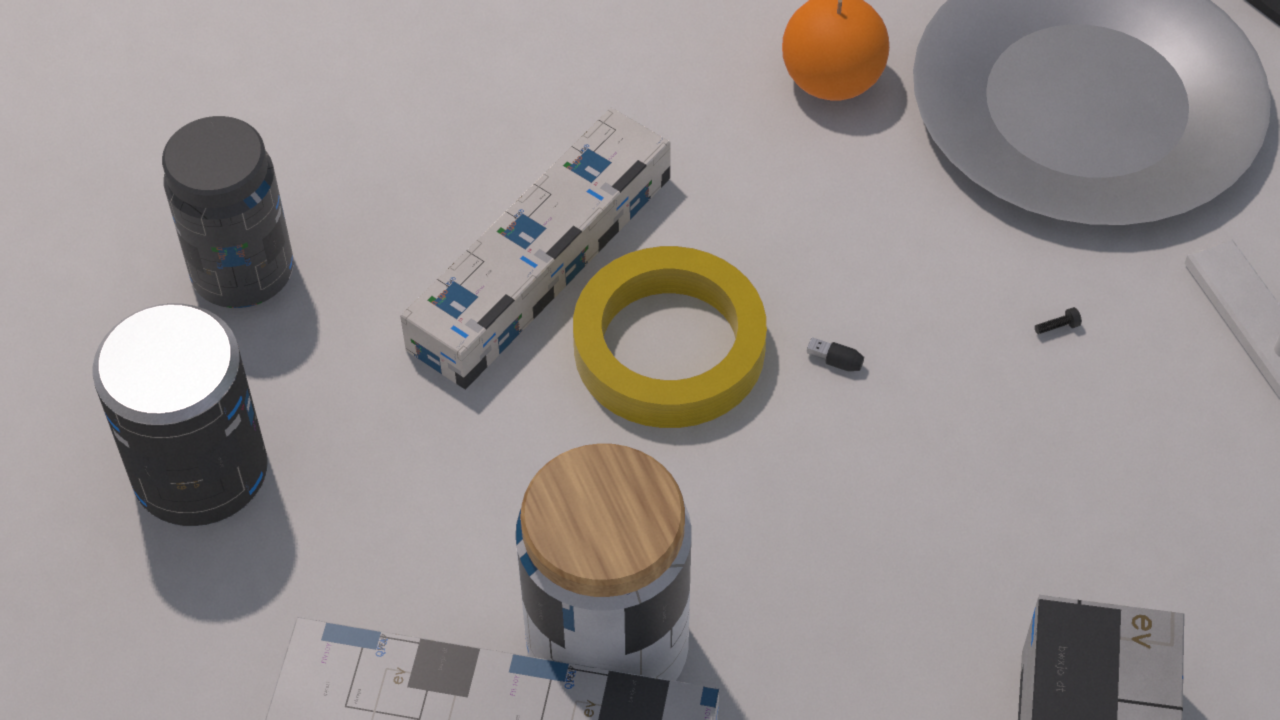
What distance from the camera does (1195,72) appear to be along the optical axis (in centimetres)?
138.2

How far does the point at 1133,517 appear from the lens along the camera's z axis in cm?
121.4

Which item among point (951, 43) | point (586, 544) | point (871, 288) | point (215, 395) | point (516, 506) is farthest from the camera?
point (951, 43)

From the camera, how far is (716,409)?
1243mm

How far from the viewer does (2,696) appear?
115.7cm

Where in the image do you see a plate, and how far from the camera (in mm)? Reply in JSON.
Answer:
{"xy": [1093, 103], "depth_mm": 1373}

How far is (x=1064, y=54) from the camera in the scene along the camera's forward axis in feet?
4.577

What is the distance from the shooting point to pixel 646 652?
1.098m

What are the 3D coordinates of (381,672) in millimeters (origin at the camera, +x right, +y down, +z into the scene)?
(-125, 152, 1096)

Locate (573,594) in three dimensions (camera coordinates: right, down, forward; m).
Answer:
(-0.031, 0.109, 1.051)

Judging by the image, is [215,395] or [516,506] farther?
[516,506]

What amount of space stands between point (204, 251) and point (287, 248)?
5.5 centimetres

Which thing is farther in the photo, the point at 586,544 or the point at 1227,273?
the point at 1227,273

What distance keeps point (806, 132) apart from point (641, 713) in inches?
16.89

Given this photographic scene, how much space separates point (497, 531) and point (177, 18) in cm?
42.9

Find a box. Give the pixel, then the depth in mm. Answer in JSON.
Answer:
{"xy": [536, 248], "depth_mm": 1273}

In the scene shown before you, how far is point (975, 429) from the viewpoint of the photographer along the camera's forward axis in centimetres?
124.6

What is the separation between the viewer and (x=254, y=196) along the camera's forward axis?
4.018 ft

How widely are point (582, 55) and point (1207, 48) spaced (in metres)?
0.384
